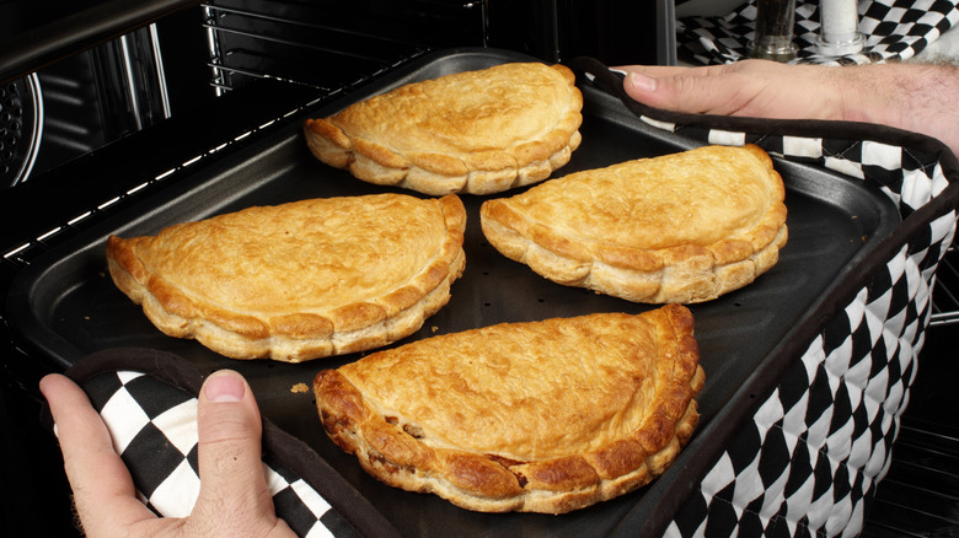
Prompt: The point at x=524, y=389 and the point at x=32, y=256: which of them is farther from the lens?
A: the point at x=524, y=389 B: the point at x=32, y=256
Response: B

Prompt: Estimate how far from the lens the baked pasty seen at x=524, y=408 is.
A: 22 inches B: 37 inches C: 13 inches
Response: A

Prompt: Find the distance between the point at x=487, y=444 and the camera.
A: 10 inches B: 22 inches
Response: B

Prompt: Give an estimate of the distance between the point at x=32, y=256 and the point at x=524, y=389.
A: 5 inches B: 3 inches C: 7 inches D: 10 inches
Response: D

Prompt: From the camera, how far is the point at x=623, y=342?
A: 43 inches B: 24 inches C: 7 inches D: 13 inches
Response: B

